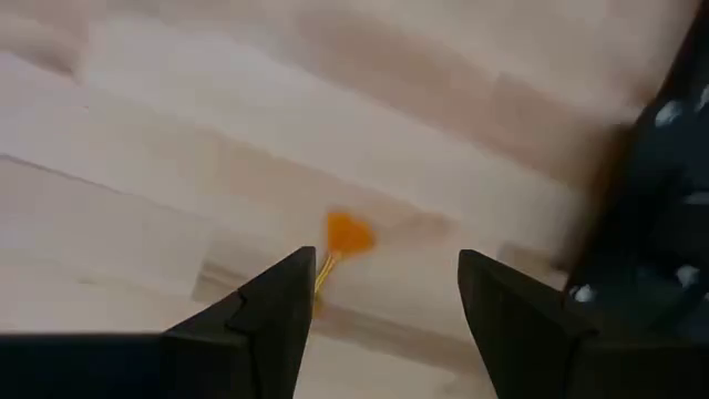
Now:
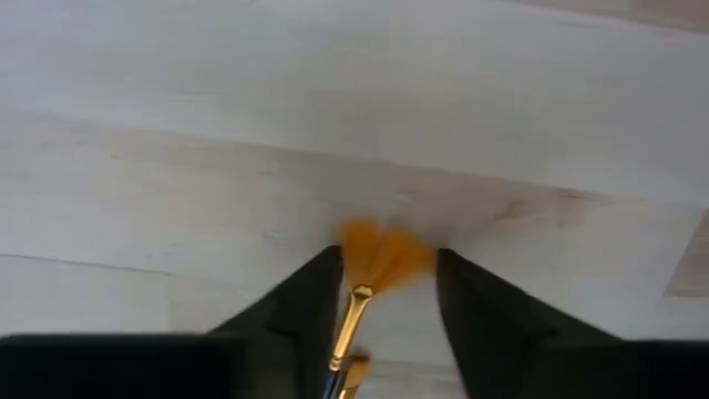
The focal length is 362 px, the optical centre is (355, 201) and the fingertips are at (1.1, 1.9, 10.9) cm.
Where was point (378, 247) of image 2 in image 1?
[351, 229]
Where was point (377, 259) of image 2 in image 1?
[348, 237]
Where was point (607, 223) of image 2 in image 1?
[460, 238]
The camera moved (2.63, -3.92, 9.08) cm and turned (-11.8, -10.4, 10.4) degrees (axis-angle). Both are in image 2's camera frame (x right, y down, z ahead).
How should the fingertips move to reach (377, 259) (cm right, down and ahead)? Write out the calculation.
Same point in image 1: (348, 237)
Lens distortion: small
With the camera's turn undone = (348, 237) rotated by (11.8, 10.4, -10.4) degrees = (414, 157)
Parallax in y = 157 - 259 = -102 px
Pixels from centre = 157 - 201 = -44 px
Depth = (focal length * move down - pixels from centre * move ahead) / parallax = (362 * (-3.92) - (-44) * 9.08) / (-102) = (-1419.04 - (-399.52)) / (-102) = -1019.52 / (-102) = 10.0 cm
Right of the camera = (x - centre x) * depth / focal length = (377 - 355) * 10.0 / 362 = 0.6 cm
Down from the camera = (y - centre y) * depth / focal length = (259 - 201) * 10.0 / 362 = 1.6 cm
From the fingertips = (right, down, depth) - fingertips = (0.6, 1.6, 10.0) - (1.1, 1.9, 10.9) = (-0.5, -0.3, -0.9) cm
Would the fingertips close on that exact spot? yes
